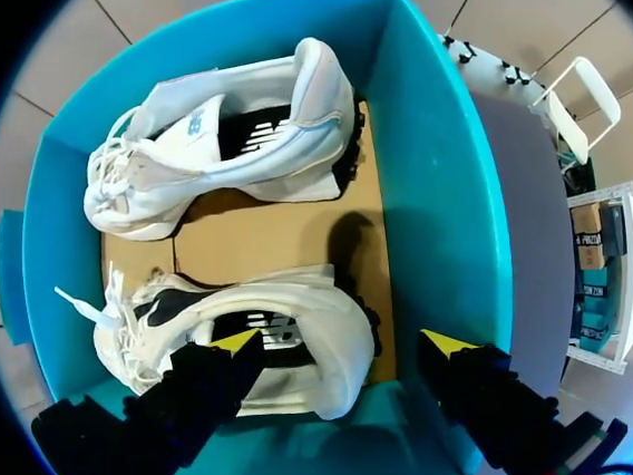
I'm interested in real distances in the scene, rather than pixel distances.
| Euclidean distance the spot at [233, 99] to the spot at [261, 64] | 39 mm |
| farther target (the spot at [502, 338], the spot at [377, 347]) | the spot at [377, 347] |
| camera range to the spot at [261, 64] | 123 mm |
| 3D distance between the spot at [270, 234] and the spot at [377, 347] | 138 mm |
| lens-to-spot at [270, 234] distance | 204 mm |
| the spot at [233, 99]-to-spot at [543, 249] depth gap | 43 mm |
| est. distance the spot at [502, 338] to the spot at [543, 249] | 256 mm |
